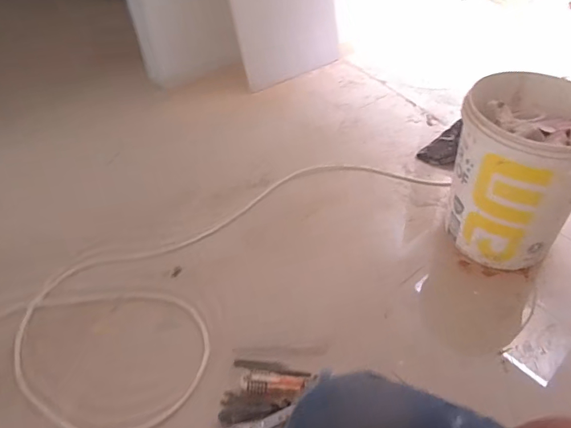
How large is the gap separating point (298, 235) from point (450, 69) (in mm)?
1914

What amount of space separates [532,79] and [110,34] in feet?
7.08

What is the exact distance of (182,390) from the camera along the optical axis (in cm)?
85.2

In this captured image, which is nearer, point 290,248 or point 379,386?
point 379,386

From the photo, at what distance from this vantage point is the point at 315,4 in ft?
5.40

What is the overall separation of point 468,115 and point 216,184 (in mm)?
740

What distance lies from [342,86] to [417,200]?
2.210 feet

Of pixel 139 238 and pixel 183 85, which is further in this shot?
pixel 183 85

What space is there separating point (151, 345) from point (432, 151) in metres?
0.89

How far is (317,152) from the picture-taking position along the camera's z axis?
1.36 m

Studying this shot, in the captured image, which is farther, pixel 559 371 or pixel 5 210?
pixel 5 210

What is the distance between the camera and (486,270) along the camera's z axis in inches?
38.50

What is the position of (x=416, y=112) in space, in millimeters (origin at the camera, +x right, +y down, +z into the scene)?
(452, -349, 1448)

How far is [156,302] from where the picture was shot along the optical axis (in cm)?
99.8

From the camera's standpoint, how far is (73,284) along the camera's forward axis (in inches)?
40.79

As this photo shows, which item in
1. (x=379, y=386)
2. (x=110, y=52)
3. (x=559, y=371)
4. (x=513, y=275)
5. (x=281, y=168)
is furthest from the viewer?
(x=110, y=52)

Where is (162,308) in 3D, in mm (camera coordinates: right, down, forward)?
(-245, 196, 984)

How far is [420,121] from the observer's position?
1.41 m

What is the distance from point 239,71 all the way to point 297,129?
31.4cm

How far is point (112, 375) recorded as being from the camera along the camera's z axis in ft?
2.90

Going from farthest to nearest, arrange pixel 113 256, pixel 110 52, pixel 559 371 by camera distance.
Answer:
pixel 110 52 > pixel 113 256 > pixel 559 371

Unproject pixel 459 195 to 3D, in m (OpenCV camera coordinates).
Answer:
(0.395, -0.042, 0.944)

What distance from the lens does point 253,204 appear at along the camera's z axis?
1.20 metres
